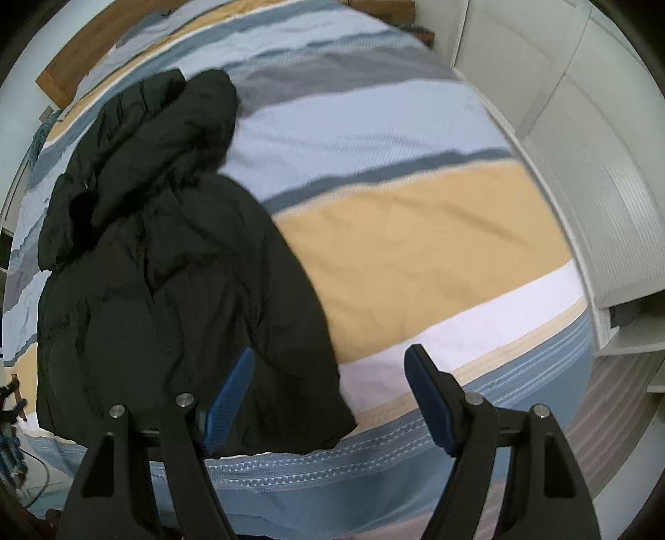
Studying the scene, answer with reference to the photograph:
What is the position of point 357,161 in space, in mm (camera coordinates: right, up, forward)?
(33, 146, 290)

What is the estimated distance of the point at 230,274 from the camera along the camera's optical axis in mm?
229

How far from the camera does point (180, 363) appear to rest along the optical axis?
0.619ft

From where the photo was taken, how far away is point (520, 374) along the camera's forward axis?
209mm

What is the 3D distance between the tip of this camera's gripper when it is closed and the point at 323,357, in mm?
81

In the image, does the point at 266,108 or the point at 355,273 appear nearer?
the point at 355,273

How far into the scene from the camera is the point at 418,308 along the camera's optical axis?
0.242m

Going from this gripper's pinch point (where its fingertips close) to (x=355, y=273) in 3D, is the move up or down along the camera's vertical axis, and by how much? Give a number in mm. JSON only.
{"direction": "up", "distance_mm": 43}

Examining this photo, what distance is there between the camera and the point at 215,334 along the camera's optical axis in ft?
0.660

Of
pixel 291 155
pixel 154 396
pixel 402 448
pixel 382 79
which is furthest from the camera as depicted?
pixel 382 79

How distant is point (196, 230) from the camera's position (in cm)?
23.9

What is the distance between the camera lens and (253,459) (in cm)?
21.1

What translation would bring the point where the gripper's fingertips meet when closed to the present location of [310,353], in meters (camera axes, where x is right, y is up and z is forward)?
(-0.017, -0.024, 0.074)

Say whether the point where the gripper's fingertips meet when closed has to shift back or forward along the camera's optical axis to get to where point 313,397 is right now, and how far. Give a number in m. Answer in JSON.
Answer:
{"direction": "forward", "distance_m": 0.054}

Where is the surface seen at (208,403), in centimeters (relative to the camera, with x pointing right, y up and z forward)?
(-4.0, -4.1, 6.9)

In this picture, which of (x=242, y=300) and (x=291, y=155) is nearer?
(x=242, y=300)

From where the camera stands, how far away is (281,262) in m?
0.223

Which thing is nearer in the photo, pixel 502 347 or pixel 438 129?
pixel 502 347

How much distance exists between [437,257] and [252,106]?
36.3 centimetres

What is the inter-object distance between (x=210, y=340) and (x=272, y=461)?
14.2 cm

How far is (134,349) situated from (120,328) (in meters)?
0.032

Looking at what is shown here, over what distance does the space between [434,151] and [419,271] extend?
174 millimetres

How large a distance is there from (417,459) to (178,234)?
1.128 ft

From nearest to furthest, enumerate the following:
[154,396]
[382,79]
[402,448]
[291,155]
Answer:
[154,396], [402,448], [291,155], [382,79]

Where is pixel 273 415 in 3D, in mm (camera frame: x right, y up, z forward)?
(-44, -106, 175)

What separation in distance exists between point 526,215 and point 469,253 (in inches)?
4.88

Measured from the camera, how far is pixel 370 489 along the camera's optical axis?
0.639 feet
